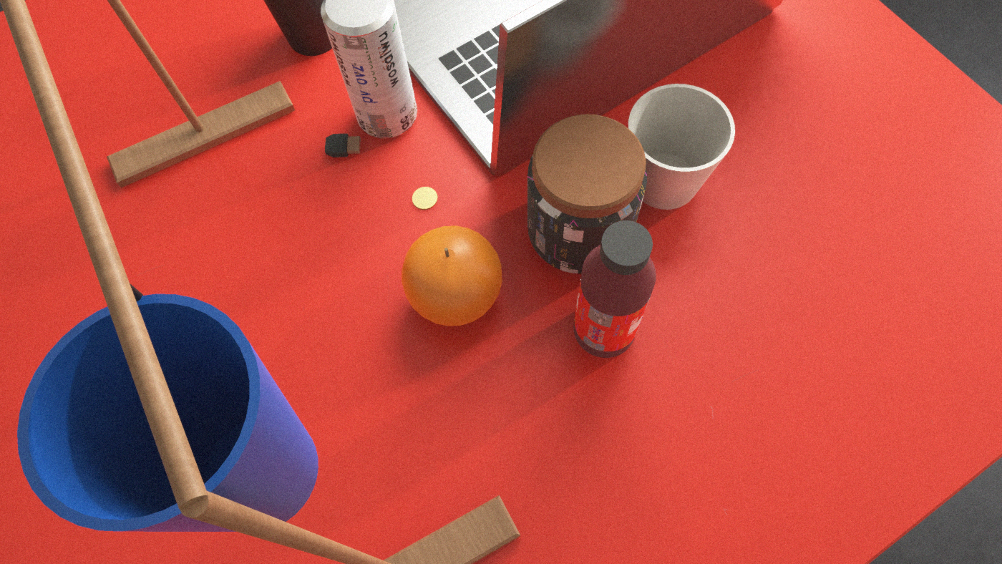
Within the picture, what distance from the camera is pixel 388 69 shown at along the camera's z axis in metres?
0.579

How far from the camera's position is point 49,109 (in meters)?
0.232

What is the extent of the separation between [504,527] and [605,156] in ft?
0.857

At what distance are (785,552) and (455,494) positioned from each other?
0.227m

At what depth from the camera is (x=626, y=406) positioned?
554mm

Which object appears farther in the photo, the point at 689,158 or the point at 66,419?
the point at 689,158

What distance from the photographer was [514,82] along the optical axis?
1.653 feet

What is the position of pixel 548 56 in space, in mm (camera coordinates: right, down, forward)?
(31, -149, 500)

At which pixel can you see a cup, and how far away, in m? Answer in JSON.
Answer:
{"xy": [112, 439], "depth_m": 0.247}

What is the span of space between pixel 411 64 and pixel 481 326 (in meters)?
0.252

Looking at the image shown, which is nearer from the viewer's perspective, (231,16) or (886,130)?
(886,130)

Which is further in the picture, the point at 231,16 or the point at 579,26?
the point at 231,16

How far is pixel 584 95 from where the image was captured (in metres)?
0.595

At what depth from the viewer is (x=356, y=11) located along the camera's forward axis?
540 mm

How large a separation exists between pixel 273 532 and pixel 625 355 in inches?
14.70

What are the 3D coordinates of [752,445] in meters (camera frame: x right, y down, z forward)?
(0.179, 0.117, 0.540)

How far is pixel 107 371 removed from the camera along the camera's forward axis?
0.238 m

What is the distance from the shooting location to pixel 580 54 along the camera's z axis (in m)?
0.527

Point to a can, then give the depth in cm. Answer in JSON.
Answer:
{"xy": [372, 64], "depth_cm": 56.5}
